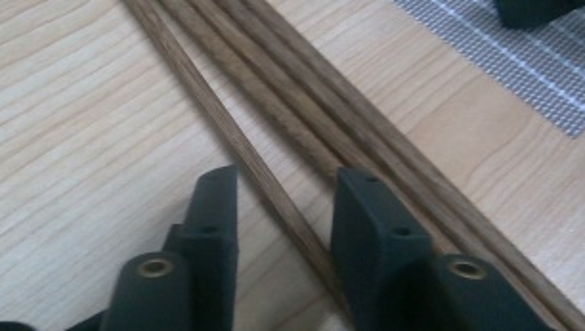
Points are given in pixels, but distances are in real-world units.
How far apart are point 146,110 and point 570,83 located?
13.9 centimetres

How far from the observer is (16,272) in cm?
9.7

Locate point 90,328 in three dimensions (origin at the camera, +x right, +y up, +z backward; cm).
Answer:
(-3.2, -2.6, -6.1)

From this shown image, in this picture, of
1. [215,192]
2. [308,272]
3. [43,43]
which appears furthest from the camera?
[43,43]

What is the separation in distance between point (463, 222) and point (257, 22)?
0.288ft

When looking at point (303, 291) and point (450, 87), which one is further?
point (450, 87)

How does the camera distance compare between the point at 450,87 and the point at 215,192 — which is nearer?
the point at 215,192

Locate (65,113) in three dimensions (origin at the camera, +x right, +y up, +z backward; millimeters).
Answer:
(-69, 16, -120)

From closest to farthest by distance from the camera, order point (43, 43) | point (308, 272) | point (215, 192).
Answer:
point (215, 192) < point (308, 272) < point (43, 43)

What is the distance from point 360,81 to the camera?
0.458ft

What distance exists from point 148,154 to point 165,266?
57 mm

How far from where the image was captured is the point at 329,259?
110mm

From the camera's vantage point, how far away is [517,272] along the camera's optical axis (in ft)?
0.365

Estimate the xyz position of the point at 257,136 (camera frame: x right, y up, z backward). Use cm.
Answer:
(-1.1, 0.9, -12.5)

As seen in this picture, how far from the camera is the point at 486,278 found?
0.226 ft

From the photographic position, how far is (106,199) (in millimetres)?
109

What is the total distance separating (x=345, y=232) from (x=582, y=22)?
0.136 metres

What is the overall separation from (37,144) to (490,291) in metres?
0.118

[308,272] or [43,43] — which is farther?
[43,43]

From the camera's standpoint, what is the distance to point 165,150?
0.119m

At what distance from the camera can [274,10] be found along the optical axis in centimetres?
14.2

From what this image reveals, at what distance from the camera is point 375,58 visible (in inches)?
5.71

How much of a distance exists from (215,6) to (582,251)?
13.2 centimetres
